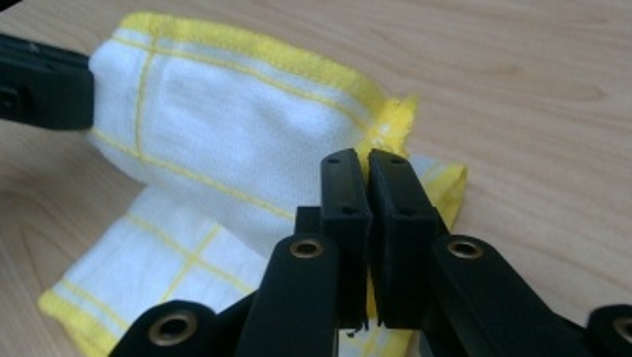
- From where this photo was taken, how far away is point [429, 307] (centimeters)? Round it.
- 8 cm
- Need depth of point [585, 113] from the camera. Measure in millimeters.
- 190 mm
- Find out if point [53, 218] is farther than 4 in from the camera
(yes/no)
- Yes
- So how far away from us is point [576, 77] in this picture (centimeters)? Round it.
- 21 cm
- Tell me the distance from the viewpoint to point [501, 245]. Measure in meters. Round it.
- 0.16 m
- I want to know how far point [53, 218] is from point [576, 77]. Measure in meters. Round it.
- 0.28 m
